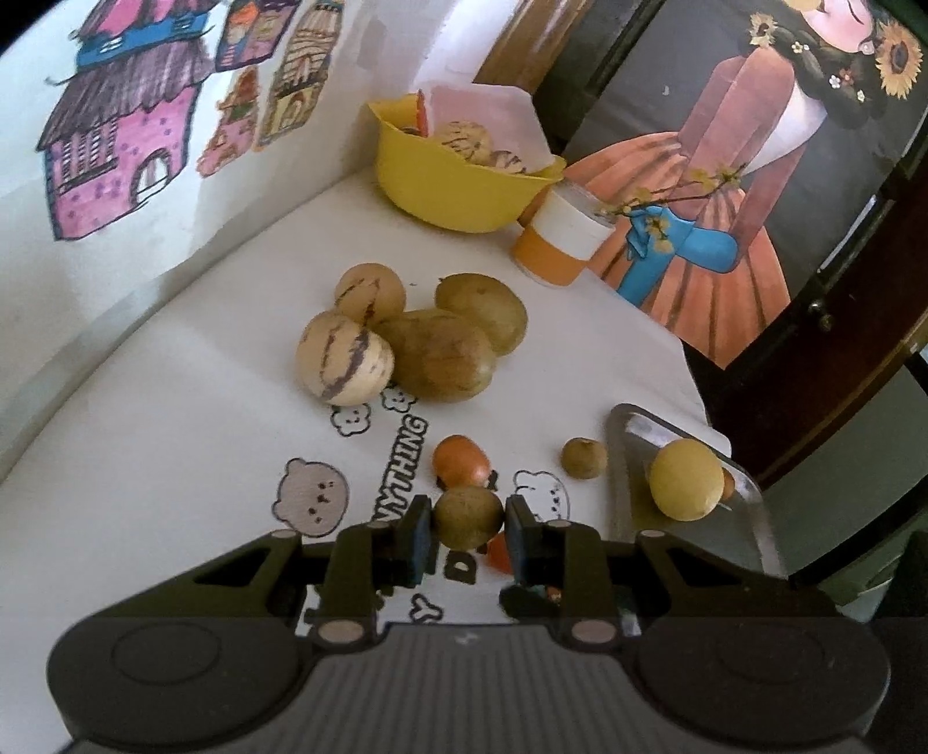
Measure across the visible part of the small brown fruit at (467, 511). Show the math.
True span ~ 2.3 cm
Opposite edges: (463, 486), (475, 548)
Apparent span = sqrt((475 - 463)**2 + (548 - 486)**2) = 63 px
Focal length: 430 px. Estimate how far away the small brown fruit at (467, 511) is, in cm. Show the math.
Depth = focal length * true span / apparent span = 430 * 2.3 / 63 = 15.7 cm
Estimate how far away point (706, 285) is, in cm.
76.2
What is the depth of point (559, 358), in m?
0.360
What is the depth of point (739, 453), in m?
0.890
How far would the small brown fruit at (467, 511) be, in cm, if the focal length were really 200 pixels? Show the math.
Depth = focal length * true span / apparent span = 200 * 2.3 / 63 = 7.3 cm
